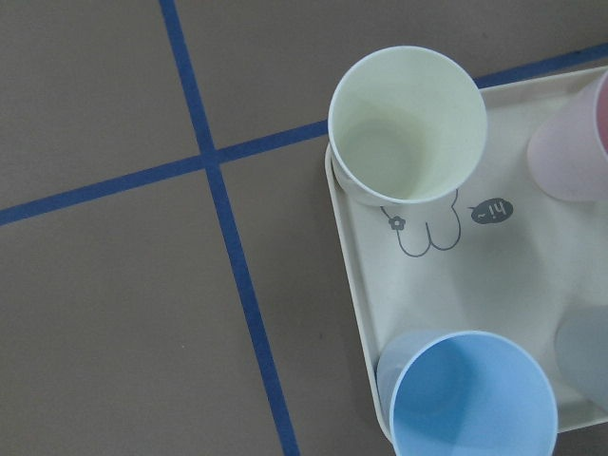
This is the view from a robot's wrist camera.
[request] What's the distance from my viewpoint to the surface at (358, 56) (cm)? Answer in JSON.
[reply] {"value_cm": 30.0}
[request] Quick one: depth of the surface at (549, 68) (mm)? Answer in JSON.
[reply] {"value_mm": 303}
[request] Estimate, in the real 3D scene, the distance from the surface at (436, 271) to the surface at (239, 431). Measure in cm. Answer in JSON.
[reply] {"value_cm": 16.0}
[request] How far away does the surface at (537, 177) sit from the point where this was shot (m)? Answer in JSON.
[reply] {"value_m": 0.286}
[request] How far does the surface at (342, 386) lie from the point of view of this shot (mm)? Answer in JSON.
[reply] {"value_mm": 277}
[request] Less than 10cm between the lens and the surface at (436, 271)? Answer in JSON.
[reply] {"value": false}
